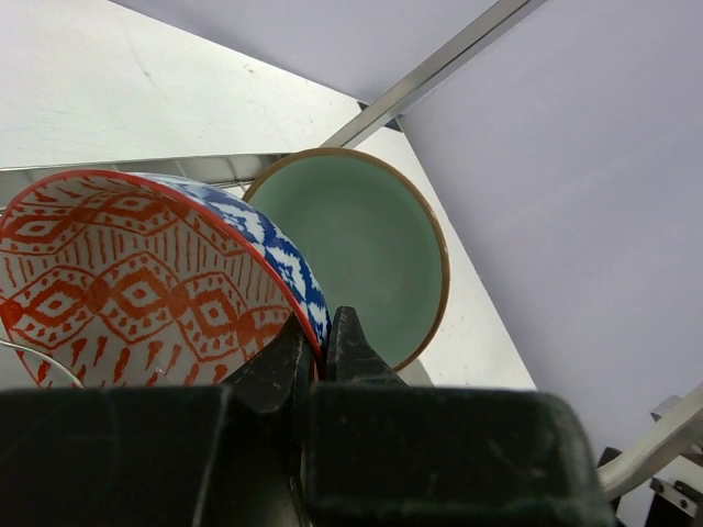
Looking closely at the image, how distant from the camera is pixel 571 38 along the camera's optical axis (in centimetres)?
58.3

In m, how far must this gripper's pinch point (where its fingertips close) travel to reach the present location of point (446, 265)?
0.084

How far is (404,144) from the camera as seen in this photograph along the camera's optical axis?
67.1cm

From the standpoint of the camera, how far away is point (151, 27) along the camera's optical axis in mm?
349

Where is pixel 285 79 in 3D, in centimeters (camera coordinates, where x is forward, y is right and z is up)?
(47.6, -6.5, 20.9)

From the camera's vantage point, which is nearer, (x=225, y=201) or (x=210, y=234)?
(x=225, y=201)

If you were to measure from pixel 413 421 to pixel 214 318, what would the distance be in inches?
5.45

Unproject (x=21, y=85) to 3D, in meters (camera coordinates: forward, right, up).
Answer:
(0.243, -0.184, 0.104)

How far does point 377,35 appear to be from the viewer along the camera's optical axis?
50.9cm

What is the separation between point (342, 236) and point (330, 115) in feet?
1.070

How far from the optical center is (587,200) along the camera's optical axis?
592mm

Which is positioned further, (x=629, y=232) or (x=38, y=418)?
(x=629, y=232)

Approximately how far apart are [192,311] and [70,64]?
22.1 cm

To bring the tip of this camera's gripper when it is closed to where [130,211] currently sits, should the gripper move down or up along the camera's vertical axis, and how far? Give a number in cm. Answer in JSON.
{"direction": "up", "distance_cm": 3.6}

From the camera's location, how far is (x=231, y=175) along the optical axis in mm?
339

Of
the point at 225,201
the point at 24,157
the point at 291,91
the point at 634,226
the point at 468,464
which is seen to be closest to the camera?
the point at 468,464

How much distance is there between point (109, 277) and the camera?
0.508ft

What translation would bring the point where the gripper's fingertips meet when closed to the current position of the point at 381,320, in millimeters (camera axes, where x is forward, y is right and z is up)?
(80, 26, -11)

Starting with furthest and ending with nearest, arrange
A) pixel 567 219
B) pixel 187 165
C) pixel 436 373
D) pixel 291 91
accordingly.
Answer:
pixel 567 219 > pixel 291 91 > pixel 436 373 > pixel 187 165

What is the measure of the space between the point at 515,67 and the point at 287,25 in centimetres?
36.3

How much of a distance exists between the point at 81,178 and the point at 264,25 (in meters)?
0.382

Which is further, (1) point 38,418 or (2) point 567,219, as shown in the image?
(2) point 567,219

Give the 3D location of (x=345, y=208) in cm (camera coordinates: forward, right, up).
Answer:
(23.2, 0.1, 3.2)

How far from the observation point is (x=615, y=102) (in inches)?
22.13

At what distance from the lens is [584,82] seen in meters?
0.579

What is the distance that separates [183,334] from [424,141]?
635 mm

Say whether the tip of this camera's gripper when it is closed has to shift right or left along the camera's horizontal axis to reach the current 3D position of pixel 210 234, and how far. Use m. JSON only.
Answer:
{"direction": "left", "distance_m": 0.041}
